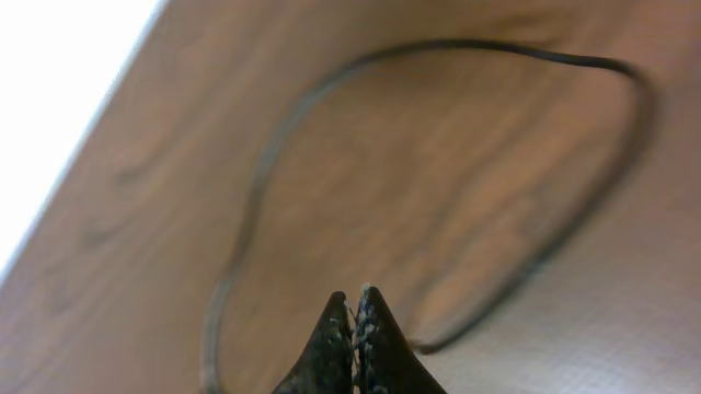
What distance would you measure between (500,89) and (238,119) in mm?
191

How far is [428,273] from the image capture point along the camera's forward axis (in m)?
0.23

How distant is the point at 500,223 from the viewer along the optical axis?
0.21 meters

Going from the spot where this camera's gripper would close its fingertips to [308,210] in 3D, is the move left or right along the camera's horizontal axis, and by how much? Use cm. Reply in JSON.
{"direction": "left", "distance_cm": 2.8}

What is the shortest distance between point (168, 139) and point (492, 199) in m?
0.27

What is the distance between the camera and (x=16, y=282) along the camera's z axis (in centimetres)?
39.6

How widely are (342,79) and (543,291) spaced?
0.605 feet

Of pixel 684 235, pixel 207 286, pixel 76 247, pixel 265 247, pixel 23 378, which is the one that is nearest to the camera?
pixel 684 235

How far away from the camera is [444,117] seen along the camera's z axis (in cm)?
22.2

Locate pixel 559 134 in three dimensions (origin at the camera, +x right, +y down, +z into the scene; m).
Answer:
(0.119, -0.035, 0.198)

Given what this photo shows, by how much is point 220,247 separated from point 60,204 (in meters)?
0.21

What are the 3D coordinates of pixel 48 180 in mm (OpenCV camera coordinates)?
(-317, -16, 374)

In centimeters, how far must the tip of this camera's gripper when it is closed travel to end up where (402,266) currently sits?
14.2

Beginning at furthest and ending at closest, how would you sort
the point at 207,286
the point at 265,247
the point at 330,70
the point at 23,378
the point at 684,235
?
the point at 23,378, the point at 207,286, the point at 265,247, the point at 330,70, the point at 684,235

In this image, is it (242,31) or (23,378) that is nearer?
(242,31)

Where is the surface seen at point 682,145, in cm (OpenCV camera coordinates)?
(16.9, -2.5, 17.7)

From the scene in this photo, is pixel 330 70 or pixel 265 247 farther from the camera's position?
pixel 265 247

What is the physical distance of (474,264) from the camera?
215 mm

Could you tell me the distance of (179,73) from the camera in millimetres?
305

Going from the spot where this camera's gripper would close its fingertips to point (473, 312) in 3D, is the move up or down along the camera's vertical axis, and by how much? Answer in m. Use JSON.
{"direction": "down", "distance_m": 0.036}

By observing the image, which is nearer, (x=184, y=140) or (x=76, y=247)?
(x=184, y=140)

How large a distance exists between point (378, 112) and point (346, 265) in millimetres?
107

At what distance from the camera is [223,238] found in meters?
0.29

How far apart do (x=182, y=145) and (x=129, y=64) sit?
10.3 cm

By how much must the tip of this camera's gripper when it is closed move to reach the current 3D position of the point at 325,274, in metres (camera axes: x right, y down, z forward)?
(-0.015, 0.021, 0.158)

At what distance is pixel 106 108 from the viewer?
340 mm

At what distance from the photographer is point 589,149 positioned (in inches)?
7.57
